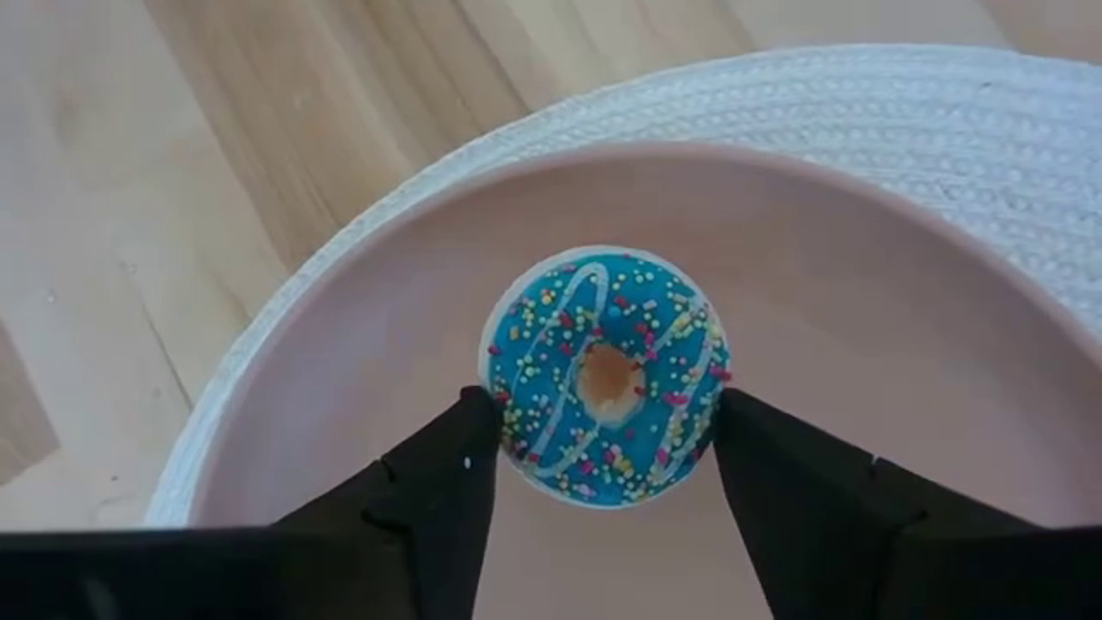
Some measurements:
camera to the mini blue sprinkled donut distance pls
Roughly is fine.

4 in

Could you tell me whether the mini blue sprinkled donut would fit into a gap 3 in wide?

yes

